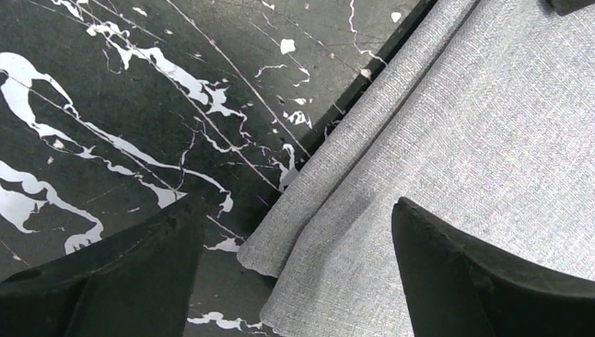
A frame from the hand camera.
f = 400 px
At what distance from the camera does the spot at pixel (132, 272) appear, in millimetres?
I'd say 89 millimetres.
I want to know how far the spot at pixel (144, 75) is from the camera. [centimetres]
The camera is 15.3 centimetres from the spot at pixel (144, 75).
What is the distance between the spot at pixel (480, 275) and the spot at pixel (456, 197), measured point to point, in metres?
Roughly 0.123 metres.
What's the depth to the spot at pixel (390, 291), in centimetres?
About 19.9 centimetres.
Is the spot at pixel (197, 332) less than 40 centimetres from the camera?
yep
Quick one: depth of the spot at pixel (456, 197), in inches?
About 7.6 inches.
